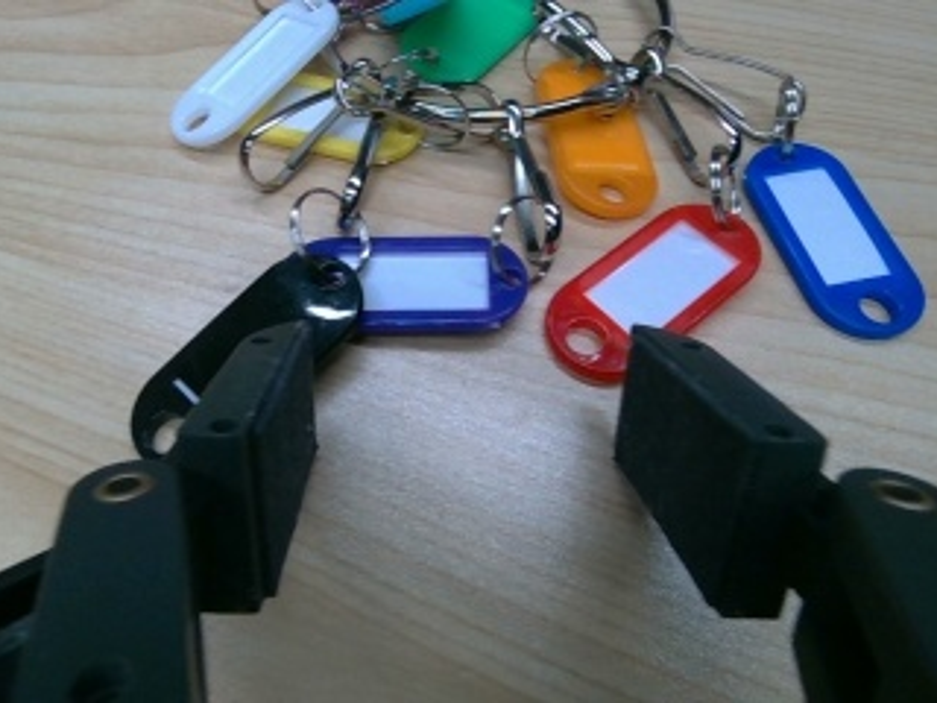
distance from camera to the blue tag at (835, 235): 13cm.
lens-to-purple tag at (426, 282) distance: 12cm.
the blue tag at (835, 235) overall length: 5cm.
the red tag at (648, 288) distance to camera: 12cm.
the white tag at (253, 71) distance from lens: 15cm.
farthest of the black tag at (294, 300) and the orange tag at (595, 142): The orange tag.
